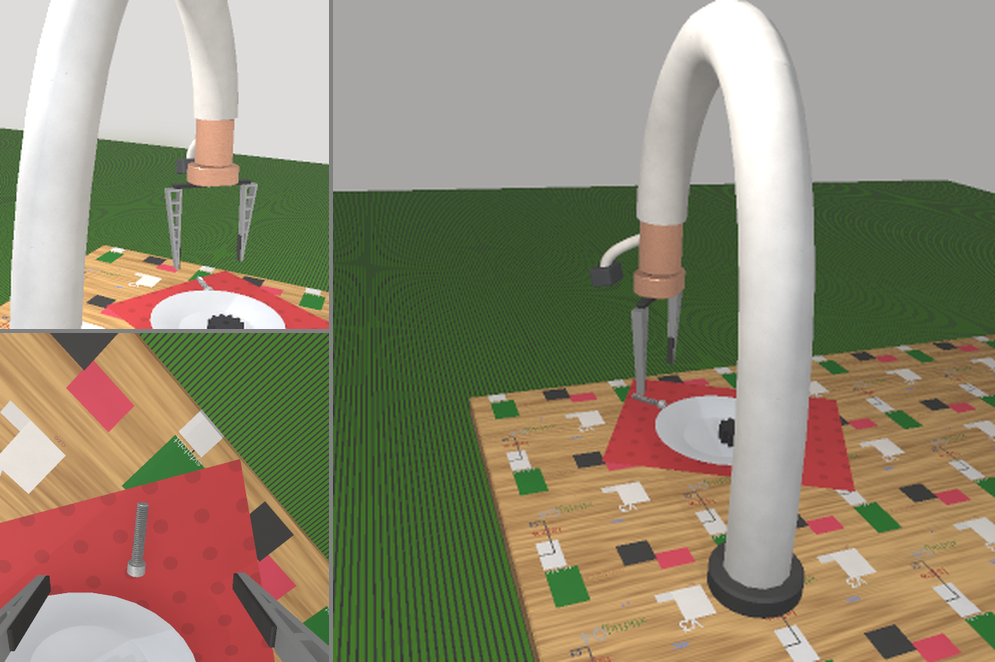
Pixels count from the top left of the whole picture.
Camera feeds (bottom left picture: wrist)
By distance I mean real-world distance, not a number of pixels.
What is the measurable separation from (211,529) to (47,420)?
12.9 centimetres

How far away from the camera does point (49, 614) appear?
0.550 ft

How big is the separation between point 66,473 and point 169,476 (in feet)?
0.220

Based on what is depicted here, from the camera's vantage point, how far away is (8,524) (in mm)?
163

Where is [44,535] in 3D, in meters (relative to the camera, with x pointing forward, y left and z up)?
(0.167, 0.083, -0.026)

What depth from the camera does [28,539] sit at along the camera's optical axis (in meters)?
0.167

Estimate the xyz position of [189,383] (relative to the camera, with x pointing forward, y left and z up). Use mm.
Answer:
(718, -68, 320)

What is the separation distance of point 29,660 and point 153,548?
133 millimetres

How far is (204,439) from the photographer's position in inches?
6.40

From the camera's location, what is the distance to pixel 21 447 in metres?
0.153

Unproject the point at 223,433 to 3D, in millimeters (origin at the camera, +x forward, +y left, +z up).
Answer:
(760, -173, 189)

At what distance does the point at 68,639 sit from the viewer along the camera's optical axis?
184 millimetres

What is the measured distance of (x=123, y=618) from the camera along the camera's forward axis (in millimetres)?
174

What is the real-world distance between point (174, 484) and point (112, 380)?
0.246 feet

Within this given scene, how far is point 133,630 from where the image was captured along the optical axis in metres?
0.181

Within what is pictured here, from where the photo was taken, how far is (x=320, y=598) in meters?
0.198
